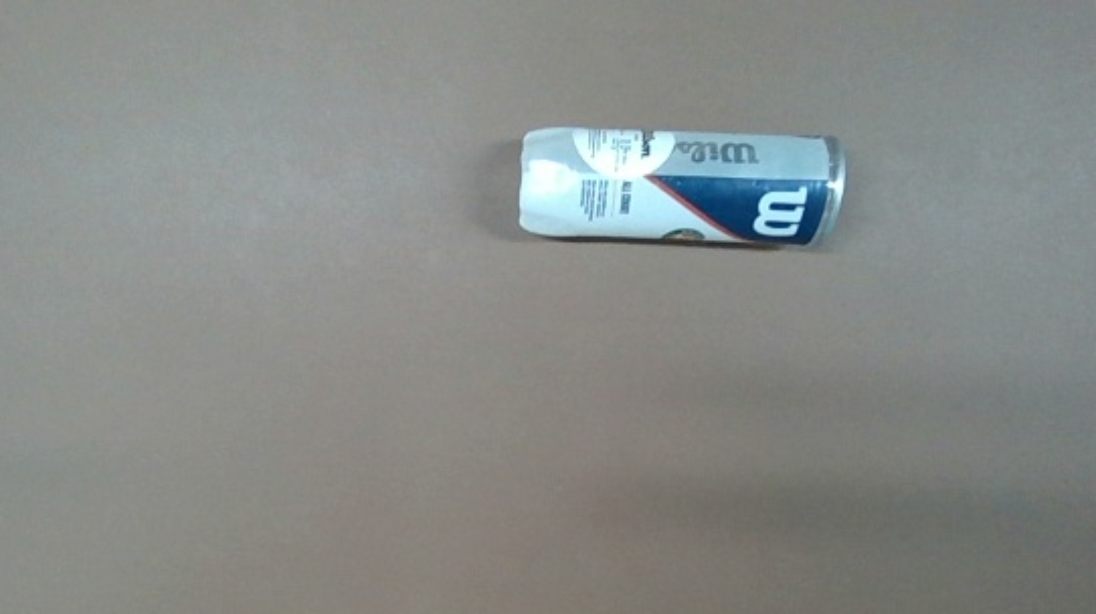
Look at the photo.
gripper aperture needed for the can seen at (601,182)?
0.074 m
